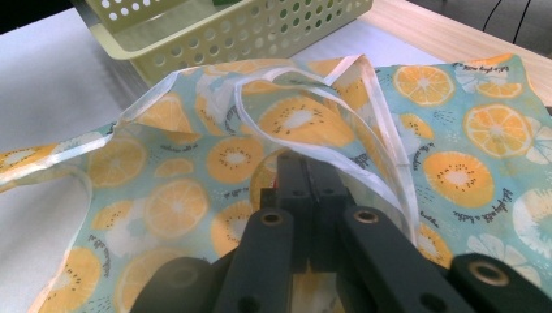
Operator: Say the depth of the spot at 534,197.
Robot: 190mm.
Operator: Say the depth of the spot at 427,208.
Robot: 197mm.
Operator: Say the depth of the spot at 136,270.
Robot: 187mm.
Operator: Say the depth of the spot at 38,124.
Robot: 285mm.
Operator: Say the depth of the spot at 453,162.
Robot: 212mm.
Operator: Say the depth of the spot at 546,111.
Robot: 222mm.
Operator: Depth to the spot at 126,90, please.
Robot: 298mm.
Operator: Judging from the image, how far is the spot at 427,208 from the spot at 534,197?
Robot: 69mm.
